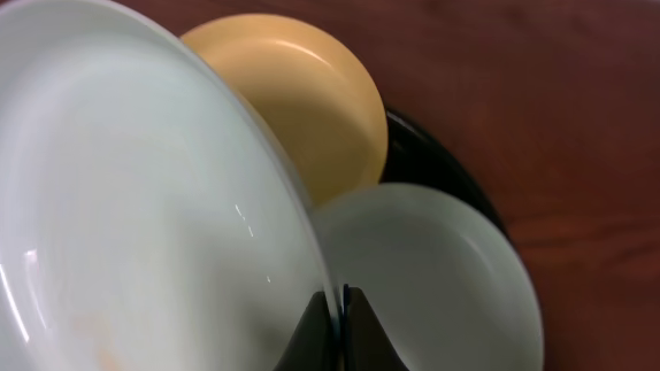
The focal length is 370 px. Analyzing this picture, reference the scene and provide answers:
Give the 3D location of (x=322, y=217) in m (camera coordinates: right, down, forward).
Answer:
(-0.005, 0.023, 0.264)

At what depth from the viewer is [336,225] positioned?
0.27 m

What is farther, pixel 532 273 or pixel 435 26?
pixel 435 26

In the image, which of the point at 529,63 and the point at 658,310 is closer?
the point at 658,310

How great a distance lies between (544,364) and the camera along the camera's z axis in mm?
267

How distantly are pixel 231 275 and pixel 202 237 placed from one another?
1.7cm

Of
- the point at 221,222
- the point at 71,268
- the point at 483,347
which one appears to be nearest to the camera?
the point at 221,222

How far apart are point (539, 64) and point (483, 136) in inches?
4.66

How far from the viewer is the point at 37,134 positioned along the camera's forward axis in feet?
0.48

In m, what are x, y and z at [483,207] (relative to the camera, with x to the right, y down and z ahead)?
(0.119, 0.017, 0.290)

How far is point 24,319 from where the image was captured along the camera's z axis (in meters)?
0.16

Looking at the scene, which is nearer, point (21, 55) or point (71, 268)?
point (21, 55)

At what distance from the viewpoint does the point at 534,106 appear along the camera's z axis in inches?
14.13

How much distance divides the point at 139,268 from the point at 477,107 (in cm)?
31.3

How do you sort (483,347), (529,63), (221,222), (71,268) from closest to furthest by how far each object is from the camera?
(221,222), (71,268), (483,347), (529,63)

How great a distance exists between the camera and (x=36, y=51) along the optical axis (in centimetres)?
12.7

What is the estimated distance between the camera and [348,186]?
0.920ft

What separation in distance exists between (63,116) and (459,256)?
248 millimetres

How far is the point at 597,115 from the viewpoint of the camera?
36.4 centimetres

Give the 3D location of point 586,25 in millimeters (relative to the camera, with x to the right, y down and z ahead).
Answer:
(287, -179, 414)

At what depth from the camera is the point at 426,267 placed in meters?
0.27

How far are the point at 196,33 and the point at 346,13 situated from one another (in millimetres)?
161

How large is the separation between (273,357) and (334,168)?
0.17 m
